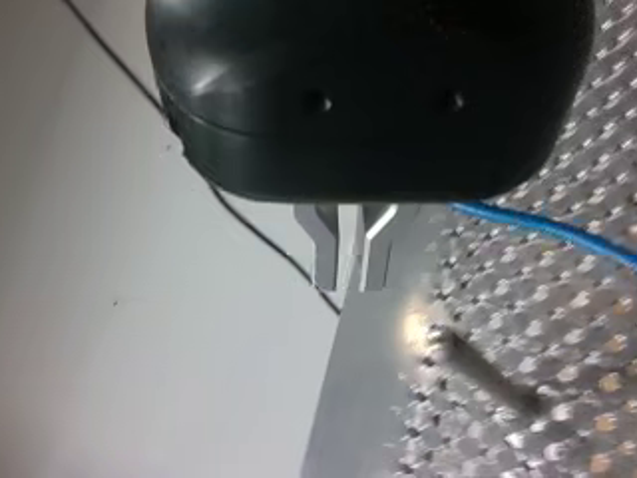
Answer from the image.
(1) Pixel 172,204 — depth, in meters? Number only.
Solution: 1.43
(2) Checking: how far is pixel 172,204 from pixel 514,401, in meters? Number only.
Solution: 1.23
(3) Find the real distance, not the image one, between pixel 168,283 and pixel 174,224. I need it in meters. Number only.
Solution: 0.15
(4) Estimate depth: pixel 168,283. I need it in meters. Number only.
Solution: 1.36
